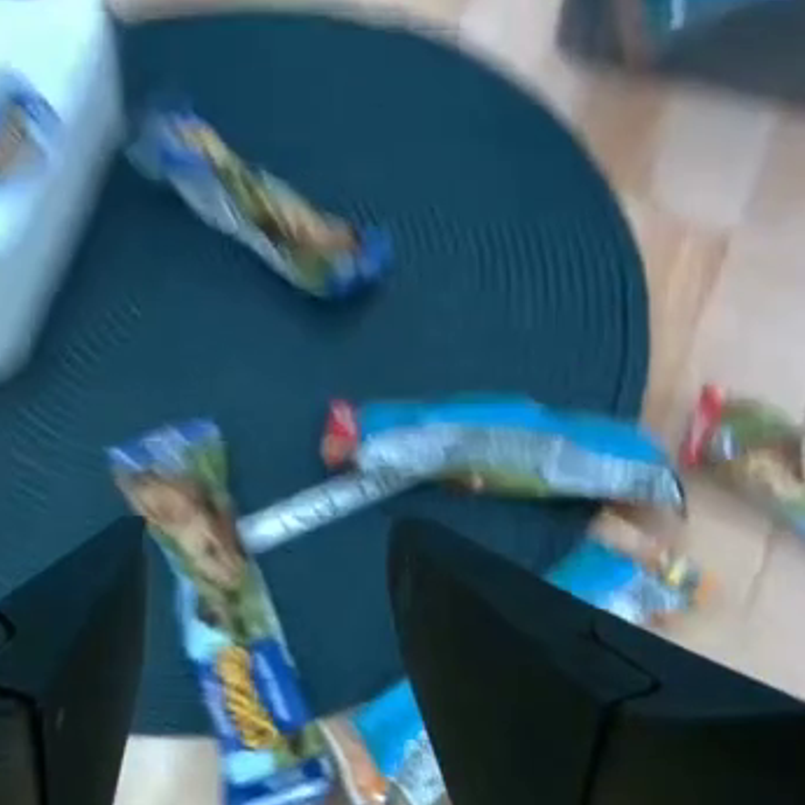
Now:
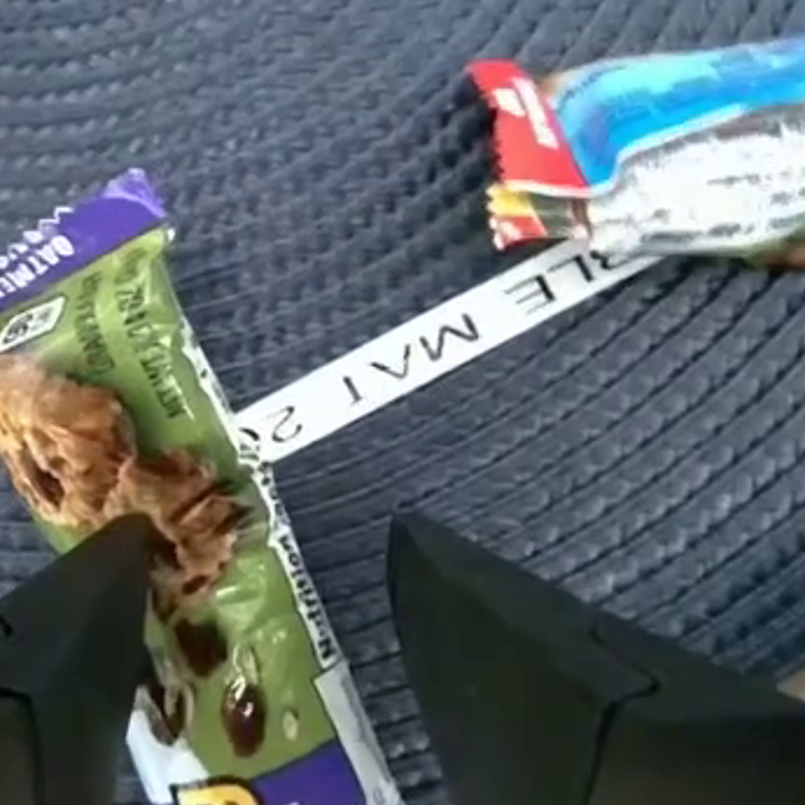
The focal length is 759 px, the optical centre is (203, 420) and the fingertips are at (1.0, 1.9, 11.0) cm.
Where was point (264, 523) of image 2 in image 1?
[252, 564]
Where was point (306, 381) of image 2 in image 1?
[266, 515]
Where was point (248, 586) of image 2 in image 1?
[239, 579]
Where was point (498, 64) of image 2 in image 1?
[335, 400]
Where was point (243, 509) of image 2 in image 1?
[244, 554]
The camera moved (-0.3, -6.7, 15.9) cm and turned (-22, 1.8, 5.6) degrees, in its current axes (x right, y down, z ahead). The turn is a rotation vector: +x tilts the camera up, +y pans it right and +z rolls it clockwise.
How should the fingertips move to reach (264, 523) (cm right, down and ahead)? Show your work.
Same point in image 1: (252, 564)
Lens distortion: small
With the camera's turn undone = (252, 564) rotated by (22, -1.8, -5.6) degrees = (227, 265)
Disparity in y = 265 − 523 = -258 px
Pixels from centre = 265 − 420 = -155 px
Depth = (focal length × move down − pixels from centre × move ahead) / disparity = (759 × (-6.7) − (-155) × 15.9) / (-258) = (-5085.3 − (-2464.5)) / (-258) = -2620.8 / (-258) = 10.2 cm
Right of the camera = (x − centre x) × depth / focal length = (264 − 203) × 10.2 / 759 = 0.8 cm
Down from the camera = (y − centre y) × depth / focal length = (523 − 420) × 10.2 / 759 = 1.4 cm
Offset = (right, down, depth) − fingertips = (0.8, 1.4, 10.2) − (1.0, 1.9, 11.0) = (-0.2, -0.5, -0.8) cm
Between the fingers? yes
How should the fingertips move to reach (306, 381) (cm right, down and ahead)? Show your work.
Same point in image 1: (266, 515)
Lens distortion: small
With the camera's turn undone = (266, 515) rotated by (22, -1.8, -5.6) degrees = (238, 213)
Disparity in y = 213 − 381 = -168 px
Pixels from centre = 213 − 420 = -207 px
Depth = (focal length × move down − pixels from centre × move ahead) / disparity = (759 × (-6.7) − (-207) × 15.9) / (-168) = (-5085.3 − (-3291.3)) / (-168) = -1794 / (-168) = 10.7 cm
Right of the camera = (x − centre x) × depth / focal length = (306 − 203) × 10.7 / 759 = 1.5 cm
Down from the camera = (y − centre y) × depth / focal length = (381 − 420) × 10.7 / 759 = -0.5 cm
Offset = (right, down, depth) − fingertips = (1.5, -0.5, 10.7) − (1.0, 1.9, 11.0) = (0.5, -2.4, -0.3) cm
Between the fingers? no
